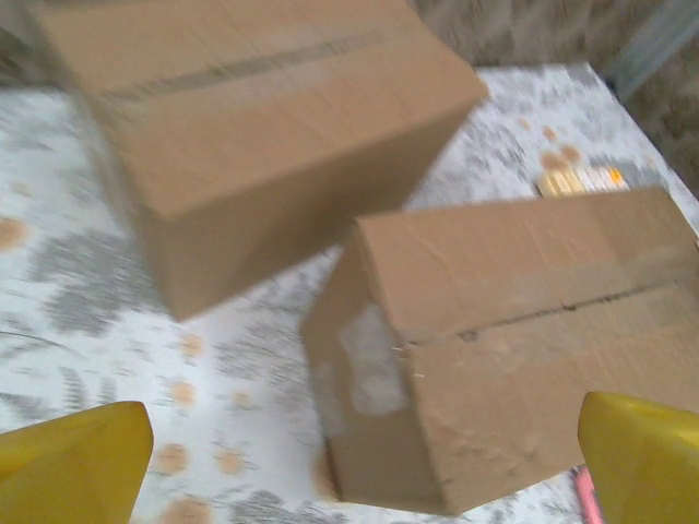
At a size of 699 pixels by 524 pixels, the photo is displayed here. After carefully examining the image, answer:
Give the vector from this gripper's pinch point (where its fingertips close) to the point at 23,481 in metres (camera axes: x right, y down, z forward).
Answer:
(-0.051, -0.002, -0.031)

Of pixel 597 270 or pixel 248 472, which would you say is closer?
pixel 597 270

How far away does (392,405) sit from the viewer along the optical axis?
0.631 ft

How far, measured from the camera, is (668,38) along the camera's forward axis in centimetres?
63.8

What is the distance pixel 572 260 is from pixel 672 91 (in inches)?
24.79

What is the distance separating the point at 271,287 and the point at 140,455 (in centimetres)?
26.8

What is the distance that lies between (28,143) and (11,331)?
0.17 m

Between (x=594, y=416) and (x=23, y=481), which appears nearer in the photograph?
(x=23, y=481)

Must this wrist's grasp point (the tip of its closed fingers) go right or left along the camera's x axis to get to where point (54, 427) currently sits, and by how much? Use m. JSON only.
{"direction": "left", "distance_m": 0.058}

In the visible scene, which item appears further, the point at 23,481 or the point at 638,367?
the point at 638,367

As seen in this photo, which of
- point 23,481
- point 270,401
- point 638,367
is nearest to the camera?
point 23,481

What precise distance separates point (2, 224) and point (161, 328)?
0.480 feet

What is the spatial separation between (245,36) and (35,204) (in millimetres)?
227

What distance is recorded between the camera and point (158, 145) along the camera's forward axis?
19.8 cm

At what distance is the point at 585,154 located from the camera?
1.867 ft

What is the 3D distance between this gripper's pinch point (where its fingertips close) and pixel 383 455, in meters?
0.13

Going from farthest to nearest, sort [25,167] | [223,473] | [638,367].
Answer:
[25,167] > [223,473] > [638,367]

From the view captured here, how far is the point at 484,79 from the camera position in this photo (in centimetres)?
58.6

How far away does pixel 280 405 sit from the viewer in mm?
316

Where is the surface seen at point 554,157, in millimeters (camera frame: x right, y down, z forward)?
(259, -135, 546)

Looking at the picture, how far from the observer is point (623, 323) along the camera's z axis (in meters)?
0.23

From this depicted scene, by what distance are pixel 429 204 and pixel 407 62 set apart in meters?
0.19

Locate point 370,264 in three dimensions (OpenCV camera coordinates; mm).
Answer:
(8, 1, 197)

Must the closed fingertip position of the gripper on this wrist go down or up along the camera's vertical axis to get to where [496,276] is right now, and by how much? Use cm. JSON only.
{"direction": "up", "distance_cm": 2.7}

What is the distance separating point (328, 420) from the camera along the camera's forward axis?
297 millimetres

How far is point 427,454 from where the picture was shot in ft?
0.55

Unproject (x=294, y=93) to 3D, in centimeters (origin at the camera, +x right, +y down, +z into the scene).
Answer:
(-3.3, -9.5, 23.8)
